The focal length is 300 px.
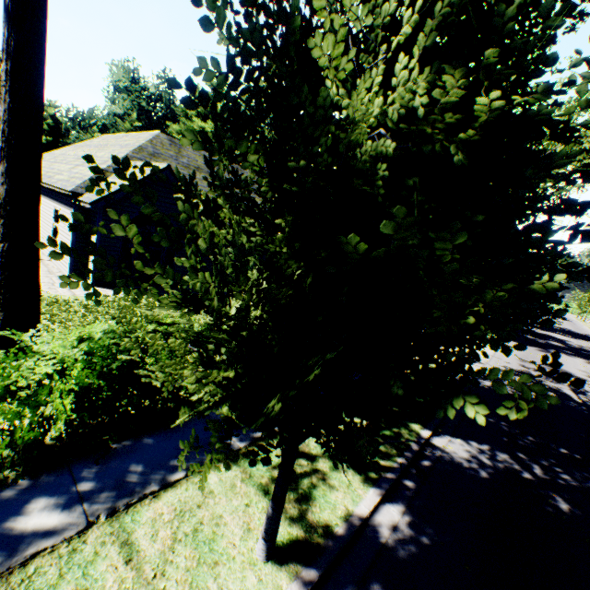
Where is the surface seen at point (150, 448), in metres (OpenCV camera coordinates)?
(-2.30, 2.44, 4.70)

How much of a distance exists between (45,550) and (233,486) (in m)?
2.14

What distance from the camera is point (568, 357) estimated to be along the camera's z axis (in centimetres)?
2114

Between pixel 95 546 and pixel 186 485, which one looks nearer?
pixel 95 546

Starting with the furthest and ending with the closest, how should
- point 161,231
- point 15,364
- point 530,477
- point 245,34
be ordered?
point 530,477
point 15,364
point 161,231
point 245,34

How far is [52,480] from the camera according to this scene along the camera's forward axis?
3.83 metres

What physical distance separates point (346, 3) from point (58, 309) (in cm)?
1068

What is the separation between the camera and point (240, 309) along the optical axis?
143 centimetres

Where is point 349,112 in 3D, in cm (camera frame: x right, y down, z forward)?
(26, -87, 141)

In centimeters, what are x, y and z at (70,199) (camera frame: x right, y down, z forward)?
(-907, -386, 1192)

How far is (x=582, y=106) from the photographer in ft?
3.95

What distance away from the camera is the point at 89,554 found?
316 centimetres

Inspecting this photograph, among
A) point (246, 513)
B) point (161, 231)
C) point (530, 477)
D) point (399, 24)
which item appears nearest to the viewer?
point (161, 231)

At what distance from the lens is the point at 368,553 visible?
13.1 feet

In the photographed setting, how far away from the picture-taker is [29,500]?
3541mm

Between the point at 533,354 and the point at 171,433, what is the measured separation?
22.6 meters

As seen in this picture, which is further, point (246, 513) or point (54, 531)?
point (246, 513)

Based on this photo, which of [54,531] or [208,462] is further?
[54,531]

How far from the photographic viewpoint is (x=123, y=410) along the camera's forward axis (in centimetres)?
430

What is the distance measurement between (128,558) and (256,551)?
1.41 metres

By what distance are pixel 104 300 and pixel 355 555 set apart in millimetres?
10495

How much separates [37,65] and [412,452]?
32.4 ft

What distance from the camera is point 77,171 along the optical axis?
1377 centimetres
